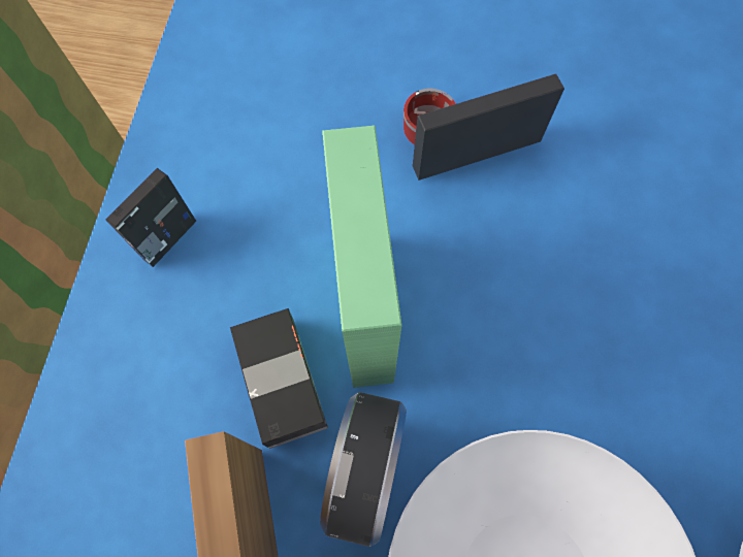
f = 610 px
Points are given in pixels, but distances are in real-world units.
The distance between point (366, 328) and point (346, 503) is 4 in.
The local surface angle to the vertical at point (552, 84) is 89 degrees.
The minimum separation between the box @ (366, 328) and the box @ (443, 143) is 2 in.
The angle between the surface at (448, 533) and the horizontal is 34 degrees.
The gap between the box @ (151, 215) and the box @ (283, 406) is 3 in.
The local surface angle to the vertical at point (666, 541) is 38 degrees.
